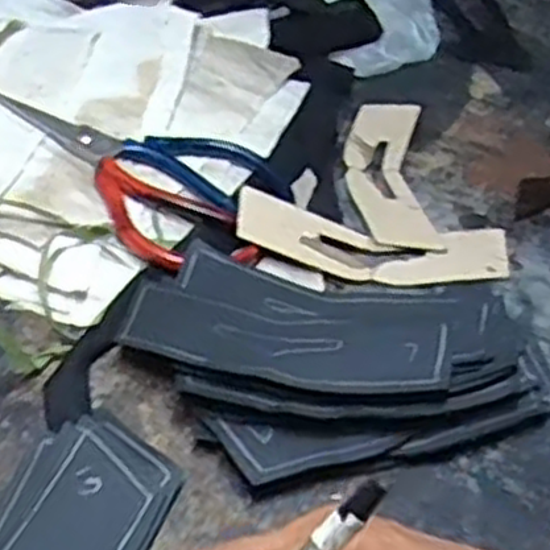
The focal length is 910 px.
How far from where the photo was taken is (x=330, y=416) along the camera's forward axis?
39.2cm

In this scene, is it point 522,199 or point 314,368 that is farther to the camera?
point 522,199

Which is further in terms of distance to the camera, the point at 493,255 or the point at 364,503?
the point at 493,255

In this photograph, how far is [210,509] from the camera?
1.244 feet

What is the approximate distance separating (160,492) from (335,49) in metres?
0.333

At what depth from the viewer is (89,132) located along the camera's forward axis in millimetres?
512

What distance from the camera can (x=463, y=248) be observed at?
49.4 centimetres

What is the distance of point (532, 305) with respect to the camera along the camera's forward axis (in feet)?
1.544

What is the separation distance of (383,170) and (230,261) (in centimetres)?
13.7

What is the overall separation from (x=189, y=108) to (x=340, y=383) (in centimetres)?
24.0

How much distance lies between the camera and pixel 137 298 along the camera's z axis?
0.438 m

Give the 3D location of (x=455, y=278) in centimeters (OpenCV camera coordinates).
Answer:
(9.3, 0.2, 48.0)

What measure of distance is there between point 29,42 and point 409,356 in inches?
12.68

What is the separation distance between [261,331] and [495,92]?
0.288 m

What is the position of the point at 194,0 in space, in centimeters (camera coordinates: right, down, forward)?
(-5.5, -18.8, 61.2)

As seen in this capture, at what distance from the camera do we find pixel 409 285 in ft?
1.551

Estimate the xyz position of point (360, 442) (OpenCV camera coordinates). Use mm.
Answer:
(36, 70, 393)

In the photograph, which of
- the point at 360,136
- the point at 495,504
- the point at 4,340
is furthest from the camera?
the point at 360,136

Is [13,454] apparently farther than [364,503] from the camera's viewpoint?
Yes

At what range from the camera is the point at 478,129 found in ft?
1.889

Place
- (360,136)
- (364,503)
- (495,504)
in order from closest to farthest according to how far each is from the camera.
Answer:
(364,503) < (495,504) < (360,136)

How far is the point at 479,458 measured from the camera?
1.329ft

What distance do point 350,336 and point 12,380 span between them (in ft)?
0.511
